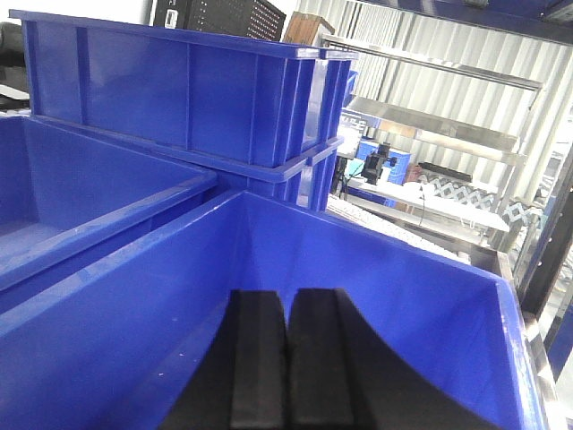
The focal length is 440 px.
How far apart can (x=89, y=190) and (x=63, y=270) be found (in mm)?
310

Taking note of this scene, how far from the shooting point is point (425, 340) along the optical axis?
1.739ft

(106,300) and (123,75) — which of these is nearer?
(106,300)

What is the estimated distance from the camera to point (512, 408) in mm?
321

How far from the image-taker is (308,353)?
90mm

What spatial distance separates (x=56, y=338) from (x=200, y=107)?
352mm

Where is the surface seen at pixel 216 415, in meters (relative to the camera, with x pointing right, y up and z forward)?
(-0.011, -0.035, 0.072)

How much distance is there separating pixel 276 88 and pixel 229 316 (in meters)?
0.475

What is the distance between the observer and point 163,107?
0.613 metres

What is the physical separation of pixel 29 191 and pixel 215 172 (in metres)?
0.309

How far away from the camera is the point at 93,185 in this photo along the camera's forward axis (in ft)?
2.142

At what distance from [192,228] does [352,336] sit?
39.4cm

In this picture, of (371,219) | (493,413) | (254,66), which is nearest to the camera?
(493,413)

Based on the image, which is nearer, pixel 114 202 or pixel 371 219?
pixel 114 202

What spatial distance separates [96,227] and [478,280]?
1.311 feet

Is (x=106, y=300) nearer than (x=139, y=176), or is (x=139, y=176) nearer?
(x=106, y=300)

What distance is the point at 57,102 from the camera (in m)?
0.683

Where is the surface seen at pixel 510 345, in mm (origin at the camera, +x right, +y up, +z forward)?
(192, -124, 379)

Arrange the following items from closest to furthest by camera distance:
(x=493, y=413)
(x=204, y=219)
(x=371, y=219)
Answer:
1. (x=493, y=413)
2. (x=204, y=219)
3. (x=371, y=219)

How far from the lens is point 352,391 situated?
79 mm

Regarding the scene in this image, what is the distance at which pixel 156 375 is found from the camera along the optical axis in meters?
0.478

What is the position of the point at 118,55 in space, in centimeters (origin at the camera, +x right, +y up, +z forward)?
(-23.0, 19.9, 61.7)

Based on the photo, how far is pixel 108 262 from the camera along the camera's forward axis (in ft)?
1.207
